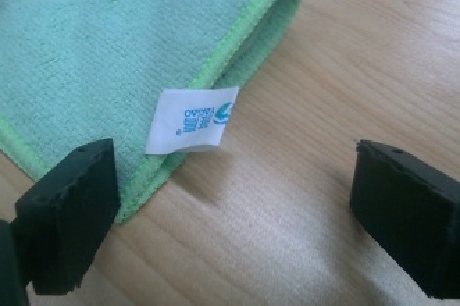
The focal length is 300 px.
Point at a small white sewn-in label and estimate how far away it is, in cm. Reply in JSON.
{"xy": [192, 110], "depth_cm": 8.9}
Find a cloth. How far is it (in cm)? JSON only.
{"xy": [86, 41], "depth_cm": 10.6}
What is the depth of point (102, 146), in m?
0.084
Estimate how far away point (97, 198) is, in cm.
7.7
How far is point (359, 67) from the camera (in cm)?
12.6
